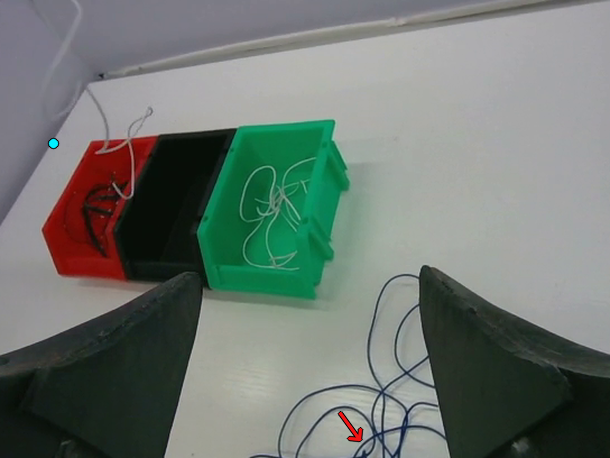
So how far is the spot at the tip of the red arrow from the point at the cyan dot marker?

Measured in 3D, the distance from the spot at the tip of the red arrow to the point at the cyan dot marker is 29.5 in.

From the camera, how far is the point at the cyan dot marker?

The point at the cyan dot marker sits 32.1 in from the camera.

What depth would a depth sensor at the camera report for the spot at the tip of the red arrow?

The distance between the lens and the spot at the tip of the red arrow is 14.5 in.

